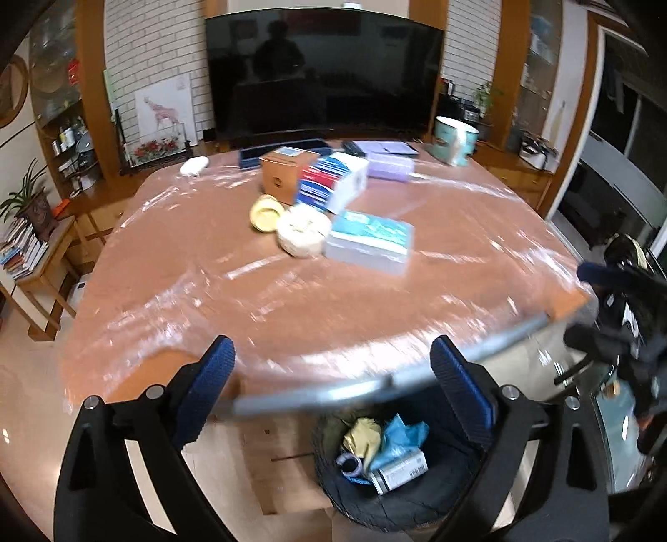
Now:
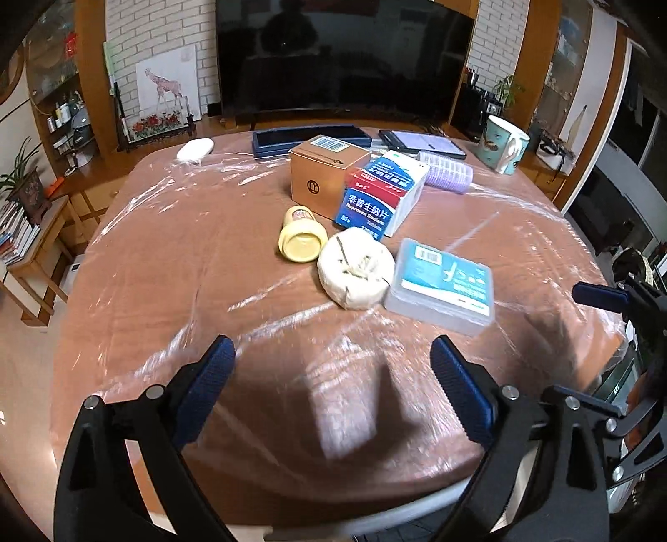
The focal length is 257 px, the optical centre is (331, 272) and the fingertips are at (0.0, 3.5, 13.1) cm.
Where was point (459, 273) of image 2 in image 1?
[379, 226]
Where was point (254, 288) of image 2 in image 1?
[233, 250]
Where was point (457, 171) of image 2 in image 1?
[399, 164]
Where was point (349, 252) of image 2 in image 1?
[297, 219]
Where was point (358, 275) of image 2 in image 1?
[301, 230]
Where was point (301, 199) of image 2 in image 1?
[271, 192]
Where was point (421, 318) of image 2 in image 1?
[353, 262]
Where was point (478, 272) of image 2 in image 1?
[399, 226]
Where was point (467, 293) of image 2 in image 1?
[386, 239]
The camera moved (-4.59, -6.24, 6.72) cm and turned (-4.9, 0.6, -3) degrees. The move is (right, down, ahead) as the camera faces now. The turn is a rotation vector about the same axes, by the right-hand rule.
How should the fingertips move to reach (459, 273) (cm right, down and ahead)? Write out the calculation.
Same point in image 1: (379, 226)
Lens distortion: too large to triangulate
Depth by eye ≈ 17.3 cm
Right of the camera ≈ 9.5 cm
Down from the camera ≈ 0.1 cm
Offset = (right, down, depth) - fingertips = (9.5, 0.1, 17.3) - (0.0, 3.5, 13.1) = (9.5, -3.4, 4.2) cm
If I closed now, would that point be between the fingertips? no
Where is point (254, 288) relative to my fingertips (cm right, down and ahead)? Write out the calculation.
Same point in image 1: (233, 250)
Lens distortion: small
Corrected for the turn = (233, 250) rotated by (4.9, -0.6, 3) degrees = (231, 222)
Disparity in y = 222 - 288 = -66 px
Pixels from centre = 222 - 272 = -50 px
Depth = (focal length · move down - pixels from centre · move ahead) / disparity = (257 · (-6.24) - (-50) · 6.72) / (-66) = (-1603.68 - (-336)) / (-66) = -1267.68 / (-66) = 19.2 cm
Right of the camera ≈ -5.9 cm
Down from the camera ≈ 1.2 cm
Offset = (right, down, depth) - fingertips = (-5.9, 1.2, 19.2) - (0.0, 3.5, 13.1) = (-5.9, -2.3, 6.1) cm
If I closed now, would that point be between the fingertips? no
